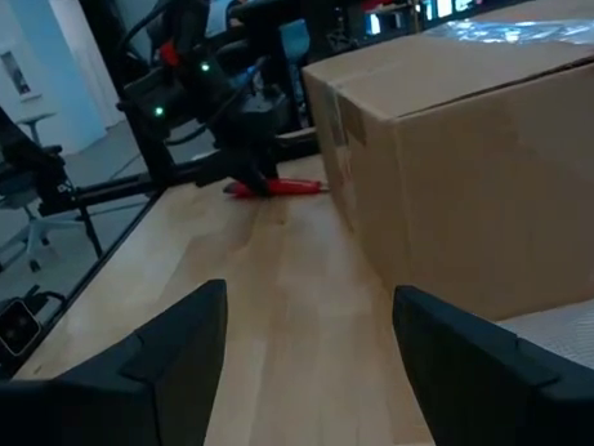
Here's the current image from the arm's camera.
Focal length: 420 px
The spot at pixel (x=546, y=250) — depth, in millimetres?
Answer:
276 mm from the camera.
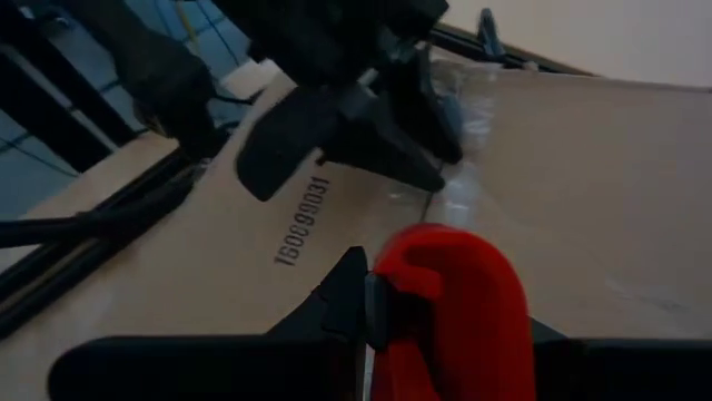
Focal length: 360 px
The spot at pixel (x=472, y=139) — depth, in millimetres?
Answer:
262 mm from the camera.
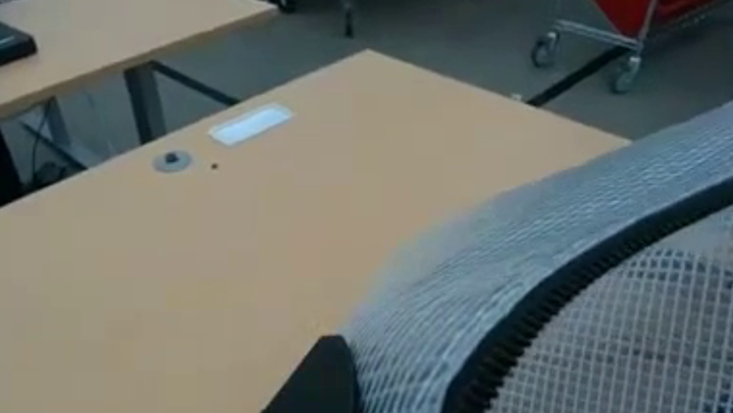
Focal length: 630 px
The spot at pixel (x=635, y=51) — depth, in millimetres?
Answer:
3134 mm from the camera.
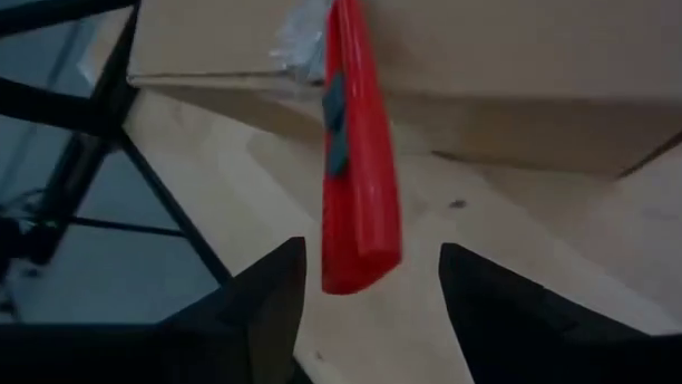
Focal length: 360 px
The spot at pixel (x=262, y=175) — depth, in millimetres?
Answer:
408 mm from the camera.
